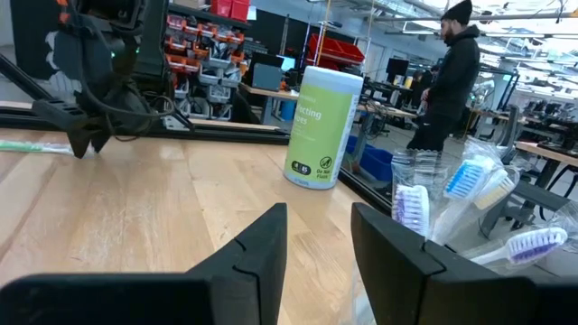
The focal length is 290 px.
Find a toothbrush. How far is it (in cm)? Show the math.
Position in the image: (528, 246)
Endpoints: (516, 235), (523, 263)
Apparent size = sqrt((523 - 516)**2 + (263 - 235)**2) = 29 px
True size ~ 1.6 cm
Distance = focal length * true size / apparent size = 290 * 1.6 / 29 = 16.0 cm
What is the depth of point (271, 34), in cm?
460.1
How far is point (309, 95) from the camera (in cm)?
50.2
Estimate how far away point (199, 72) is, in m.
2.10
